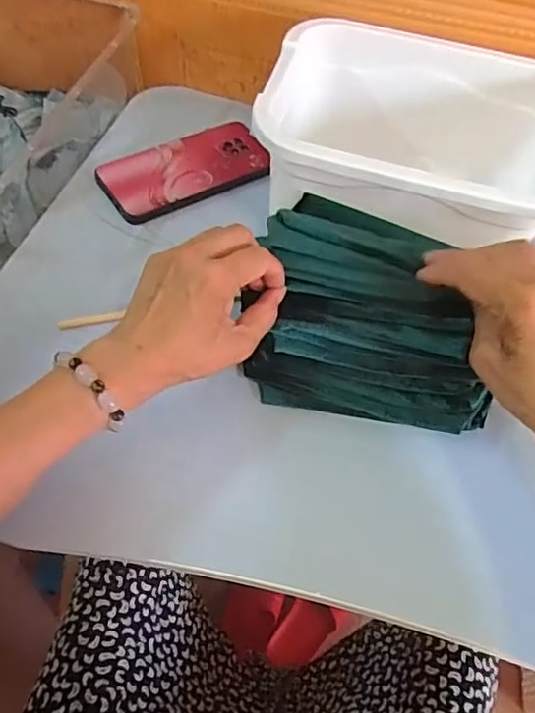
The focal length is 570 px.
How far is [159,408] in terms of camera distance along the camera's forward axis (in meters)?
0.41

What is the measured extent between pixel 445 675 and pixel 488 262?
422 mm

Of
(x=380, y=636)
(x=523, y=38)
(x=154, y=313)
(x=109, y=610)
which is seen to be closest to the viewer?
(x=154, y=313)

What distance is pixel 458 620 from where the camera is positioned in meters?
0.36

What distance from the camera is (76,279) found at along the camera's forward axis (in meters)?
0.48

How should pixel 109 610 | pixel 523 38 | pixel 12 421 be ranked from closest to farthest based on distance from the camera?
pixel 12 421
pixel 523 38
pixel 109 610

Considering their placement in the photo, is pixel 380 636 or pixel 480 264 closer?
pixel 480 264

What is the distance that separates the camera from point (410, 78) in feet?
1.67

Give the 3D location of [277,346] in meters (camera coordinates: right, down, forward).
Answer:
(0.007, -0.007, 0.409)

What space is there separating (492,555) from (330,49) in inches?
16.62

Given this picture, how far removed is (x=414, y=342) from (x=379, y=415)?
59 millimetres

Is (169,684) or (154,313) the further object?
(169,684)

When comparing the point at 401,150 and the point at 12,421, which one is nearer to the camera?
the point at 12,421

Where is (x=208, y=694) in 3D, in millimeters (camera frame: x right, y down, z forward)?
(-60, 348, 584)

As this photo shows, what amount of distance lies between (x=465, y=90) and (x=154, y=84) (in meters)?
0.32

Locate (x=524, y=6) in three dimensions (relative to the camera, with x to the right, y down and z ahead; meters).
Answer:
(0.216, -0.295, 0.479)

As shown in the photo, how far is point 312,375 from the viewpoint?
412 millimetres

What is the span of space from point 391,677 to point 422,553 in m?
0.27

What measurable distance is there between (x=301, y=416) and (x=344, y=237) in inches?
5.34

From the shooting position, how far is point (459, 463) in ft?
1.36

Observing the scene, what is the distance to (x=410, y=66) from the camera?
50.0 cm

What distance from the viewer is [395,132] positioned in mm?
549

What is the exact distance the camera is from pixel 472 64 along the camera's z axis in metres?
0.48
